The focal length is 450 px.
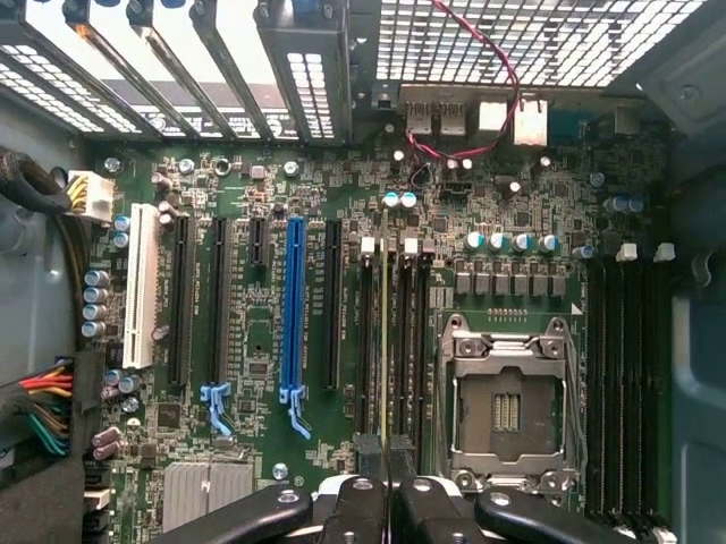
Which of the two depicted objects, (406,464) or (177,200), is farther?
(177,200)

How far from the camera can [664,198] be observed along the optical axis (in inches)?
9.76

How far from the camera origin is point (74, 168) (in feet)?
0.79

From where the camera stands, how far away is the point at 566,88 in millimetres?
216

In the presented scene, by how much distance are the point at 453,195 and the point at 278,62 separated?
0.407 feet

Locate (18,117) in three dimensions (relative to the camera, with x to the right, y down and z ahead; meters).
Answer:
(-0.158, -0.074, 0.203)

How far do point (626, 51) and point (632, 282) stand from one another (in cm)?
12.0

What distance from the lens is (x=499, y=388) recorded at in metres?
0.24

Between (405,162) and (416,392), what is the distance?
0.13m

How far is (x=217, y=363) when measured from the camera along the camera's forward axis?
23.6cm

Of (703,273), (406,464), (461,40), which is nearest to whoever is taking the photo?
(406,464)

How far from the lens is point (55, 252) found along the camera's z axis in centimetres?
23.0

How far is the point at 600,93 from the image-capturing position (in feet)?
0.72

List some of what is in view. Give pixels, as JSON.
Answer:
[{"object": "ram", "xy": [386, 329]}]

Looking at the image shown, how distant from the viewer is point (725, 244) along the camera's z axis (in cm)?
21.3

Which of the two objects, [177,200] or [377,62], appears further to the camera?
[177,200]

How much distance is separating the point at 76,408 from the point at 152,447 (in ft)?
0.14

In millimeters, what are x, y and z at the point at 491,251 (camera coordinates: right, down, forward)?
(72, -15, 247)
